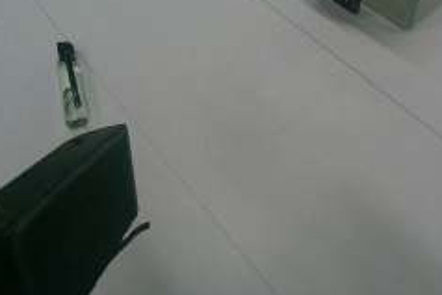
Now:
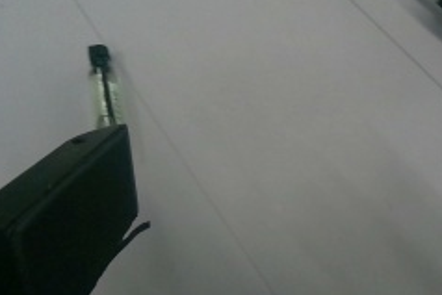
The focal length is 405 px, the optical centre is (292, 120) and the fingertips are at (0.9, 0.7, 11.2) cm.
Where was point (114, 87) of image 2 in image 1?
[78, 72]
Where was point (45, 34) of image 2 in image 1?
[25, 43]
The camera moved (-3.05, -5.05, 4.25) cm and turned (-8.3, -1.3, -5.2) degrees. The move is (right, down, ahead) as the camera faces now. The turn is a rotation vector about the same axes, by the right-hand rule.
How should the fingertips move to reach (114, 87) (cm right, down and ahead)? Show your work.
Match in image 1: (78, 72)
Lens distortion: small
With the camera's turn undone = (78, 72) rotated by (8.3, 1.3, 5.2) degrees = (91, -7)
Parallax in y = -7 - 87 = -94 px
Pixels from centre = -7 - 120 = -127 px
Depth = (focal length * move down - pixels from centre * move ahead) / parallax = (405 * (-5.05) - (-127) * 4.25) / (-94) = (-2045.25 - (-539.75)) / (-94) = -1505.5 / (-94) = 16.0 cm
Right of the camera = (x - centre x) * depth / focal length = (114 - 292) * 16.0 / 405 = -7.0 cm
Down from the camera = (y - centre y) * depth / focal length = (87 - 120) * 16.0 / 405 = -1.3 cm
From the fingertips = (right, down, depth) - fingertips = (-7.0, -1.3, 16.0) - (0.9, 0.7, 11.2) = (-7.9, -2.0, 4.8) cm
Would the fingertips close on that exact spot? no
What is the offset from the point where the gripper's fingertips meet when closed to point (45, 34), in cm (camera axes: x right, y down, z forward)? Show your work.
Match in image 1: (25, 43)
Lens distortion: small
With the camera's turn undone = (25, 43) rotated by (8.3, 1.3, 5.2) degrees = (38, -43)
Parallax in y = -43 - 34 = -77 px
Pixels from centre = -43 - 120 = -163 px
Depth = (focal length * move down - pixels from centre * move ahead) / parallax = (405 * (-5.05) - (-163) * 4.25) / (-77) = (-2045.25 - (-692.75)) / (-77) = -1352.5 / (-77) = 17.6 cm
Right of the camera = (x - centre x) * depth / focal length = (45 - 292) * 17.6 / 405 = -10.7 cm
Down from the camera = (y - centre y) * depth / focal length = (34 - 120) * 17.6 / 405 = -3.7 cm
From the fingertips = (right, down, depth) - fingertips = (-10.7, -3.7, 17.6) - (0.9, 0.7, 11.2) = (-11.6, -4.4, 6.4) cm
Would the fingertips close on that exact spot? no
